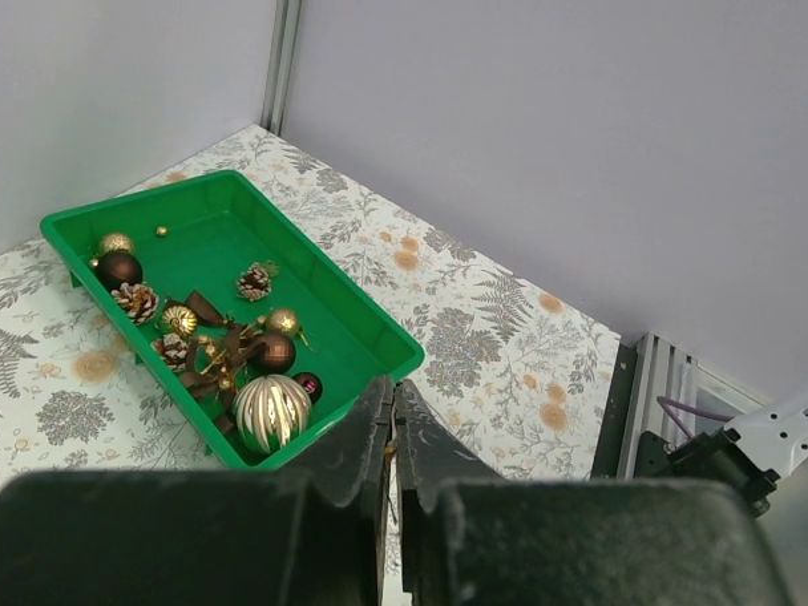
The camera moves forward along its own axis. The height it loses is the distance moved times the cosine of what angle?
47°

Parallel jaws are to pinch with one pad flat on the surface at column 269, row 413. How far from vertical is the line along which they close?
29°

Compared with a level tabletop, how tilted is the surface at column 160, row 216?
78°

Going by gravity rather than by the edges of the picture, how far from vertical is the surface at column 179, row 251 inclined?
90°

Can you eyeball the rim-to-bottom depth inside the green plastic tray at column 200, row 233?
5.8 cm

